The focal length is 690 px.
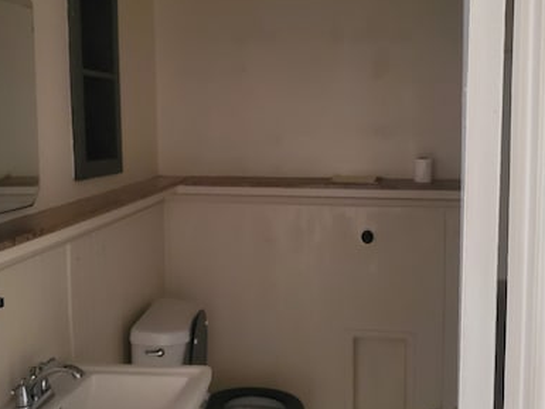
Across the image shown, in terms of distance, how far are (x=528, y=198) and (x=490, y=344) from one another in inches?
8.1

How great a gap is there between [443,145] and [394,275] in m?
0.59

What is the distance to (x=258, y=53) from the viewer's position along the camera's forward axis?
9.82 feet

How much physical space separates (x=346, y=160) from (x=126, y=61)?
3.28ft

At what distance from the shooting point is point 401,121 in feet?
9.54

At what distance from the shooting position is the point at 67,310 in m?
1.96

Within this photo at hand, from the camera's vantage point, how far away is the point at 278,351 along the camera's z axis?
290cm

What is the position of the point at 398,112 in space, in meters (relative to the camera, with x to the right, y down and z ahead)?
(0.53, -0.39, 2.91)

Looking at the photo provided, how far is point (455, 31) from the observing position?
2.83m

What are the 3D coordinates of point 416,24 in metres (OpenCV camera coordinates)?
(0.60, -0.75, 2.86)

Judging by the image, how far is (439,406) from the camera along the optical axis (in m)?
2.78

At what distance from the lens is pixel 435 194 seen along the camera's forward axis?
2629mm

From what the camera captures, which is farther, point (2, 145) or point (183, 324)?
point (183, 324)

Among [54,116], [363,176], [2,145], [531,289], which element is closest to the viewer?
[531,289]

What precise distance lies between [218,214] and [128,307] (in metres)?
0.60

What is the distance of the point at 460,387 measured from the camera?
84 cm

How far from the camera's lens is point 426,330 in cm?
276

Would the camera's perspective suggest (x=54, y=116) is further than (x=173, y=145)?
No

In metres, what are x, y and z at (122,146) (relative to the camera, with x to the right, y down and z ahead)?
(-0.58, -0.23, 2.70)

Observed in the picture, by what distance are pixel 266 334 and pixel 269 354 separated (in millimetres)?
85

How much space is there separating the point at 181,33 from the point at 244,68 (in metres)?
0.32

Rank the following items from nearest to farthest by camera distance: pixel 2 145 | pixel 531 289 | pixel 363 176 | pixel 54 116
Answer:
pixel 531 289 < pixel 2 145 < pixel 54 116 < pixel 363 176
